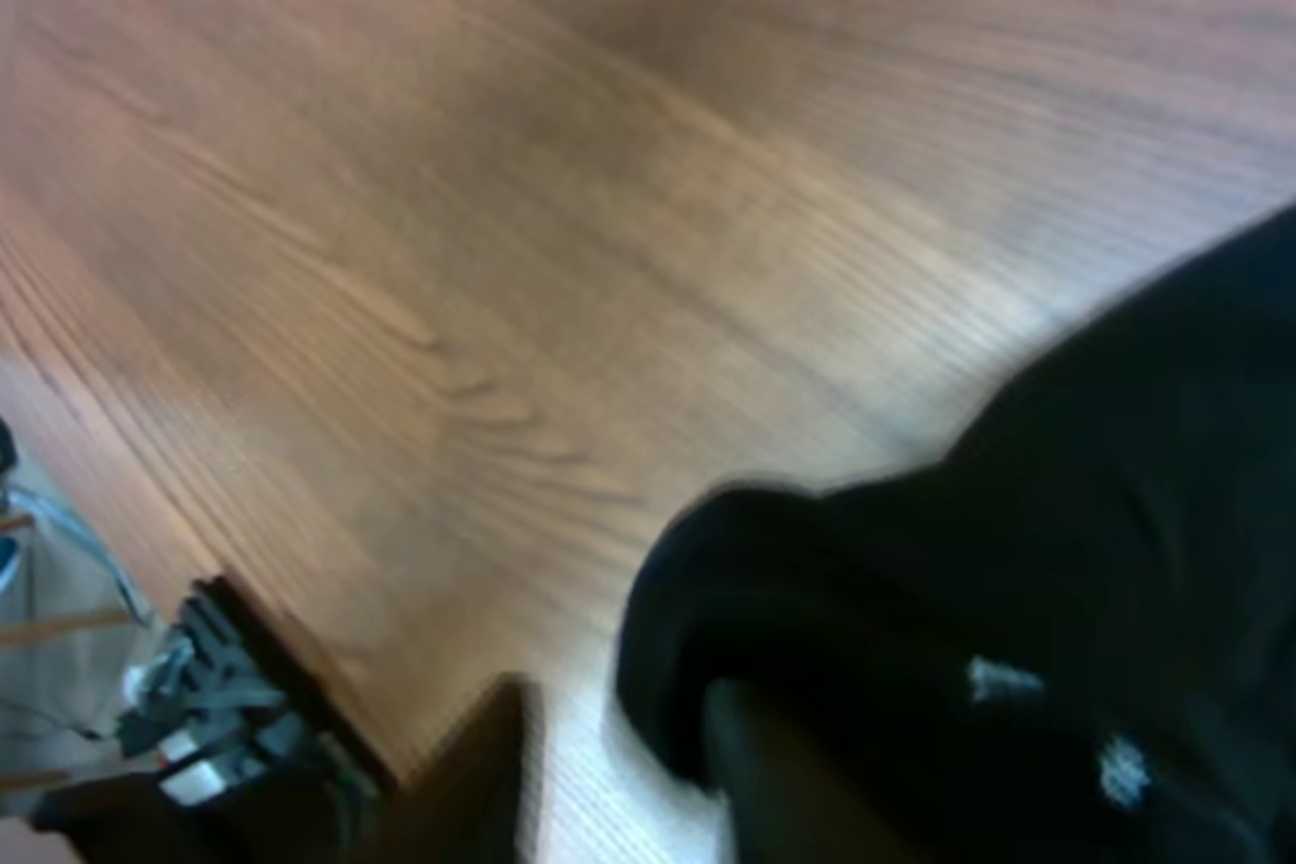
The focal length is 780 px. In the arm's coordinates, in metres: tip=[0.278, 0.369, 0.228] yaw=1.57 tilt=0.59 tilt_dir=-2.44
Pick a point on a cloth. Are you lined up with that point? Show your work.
Cloth: pixel (1138, 548)
Going straight down, the gripper lands at: (857, 527)
Offset right in the image: about 0.094 m
Offset up in the image: about -0.003 m
Image right, in the arm's axes = (cos(yaw), sin(yaw)) = (cos(1.57), sin(1.57)) = (0.001, 1.000)
Image up, in the arm's axes = (-sin(yaw), cos(yaw)) = (-1.000, 0.001)
Move = offset right * image right + offset up * image up = 0.094 * (0.001, 1.000) + (-0.003) * (-1.000, 0.001) = (0.003, 0.094) m
Goal = tip + move = (0.278, 0.369) + (0.003, 0.094) = (0.281, 0.463) m
Distance to move = sqrt(0.003^2 + 0.094^2) = 0.094 m
Lined up (within 0.02 m)? 0.094 >= 0.02, so no
